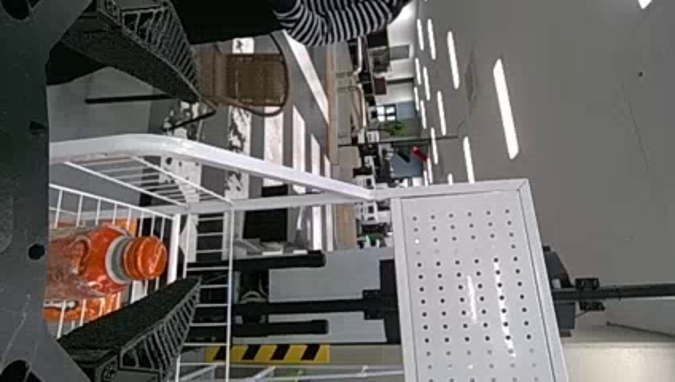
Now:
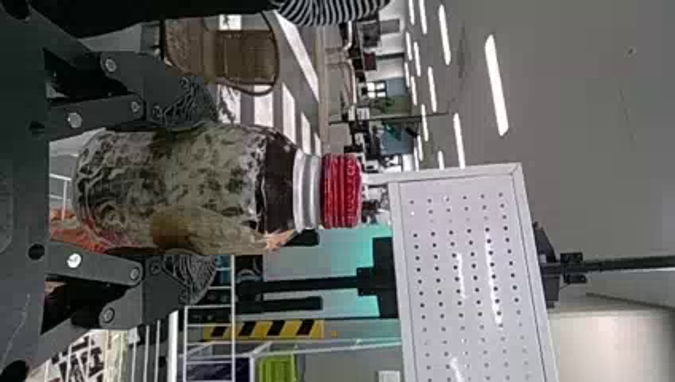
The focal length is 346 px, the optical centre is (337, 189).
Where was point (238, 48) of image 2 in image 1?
[248, 71]
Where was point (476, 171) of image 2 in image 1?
[482, 187]
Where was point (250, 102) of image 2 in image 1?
[261, 124]
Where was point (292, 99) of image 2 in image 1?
[302, 122]
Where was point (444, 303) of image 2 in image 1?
[449, 325]
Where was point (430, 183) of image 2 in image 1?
[434, 199]
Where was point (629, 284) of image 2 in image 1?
[651, 313]
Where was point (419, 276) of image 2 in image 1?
[422, 295]
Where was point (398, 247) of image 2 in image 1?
[400, 265]
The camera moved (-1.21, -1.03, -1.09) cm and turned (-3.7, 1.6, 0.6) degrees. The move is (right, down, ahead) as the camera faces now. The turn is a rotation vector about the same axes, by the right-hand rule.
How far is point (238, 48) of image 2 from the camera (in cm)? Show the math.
In image 1: (248, 71)
Lens distortion: small
Corrected for the turn = (248, 71) rotated by (3.7, -1.6, -0.6) degrees = (234, 45)
Parallax in x = 234 - 238 = -4 px, too small to triangulate
Estimated depth ~ 177.2 cm
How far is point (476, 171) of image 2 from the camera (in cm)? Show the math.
In image 1: (482, 187)
Lens distortion: small
Corrected for the turn = (482, 187) rotated by (3.7, -1.6, -0.6) degrees = (471, 163)
Parallax in y = 163 - 171 = -8 px, too small to triangulate
Estimated depth ~ 49.6 cm
